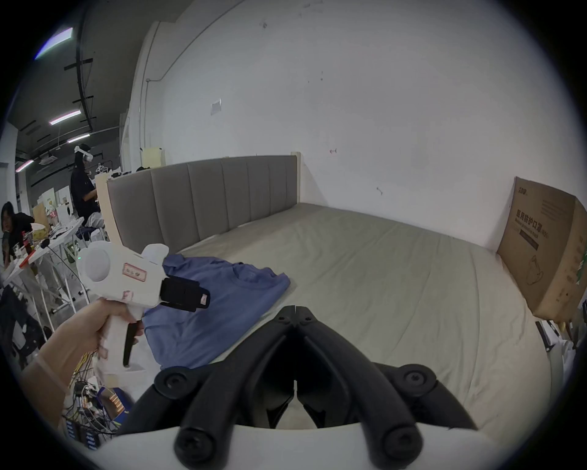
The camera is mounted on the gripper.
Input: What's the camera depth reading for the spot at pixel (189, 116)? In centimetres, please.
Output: 178.6 centimetres.
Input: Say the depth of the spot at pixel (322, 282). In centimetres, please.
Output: 47.7 centimetres.
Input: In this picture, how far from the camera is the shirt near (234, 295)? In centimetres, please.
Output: 41.6 centimetres.
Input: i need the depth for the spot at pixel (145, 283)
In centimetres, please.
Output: 17.3 centimetres.
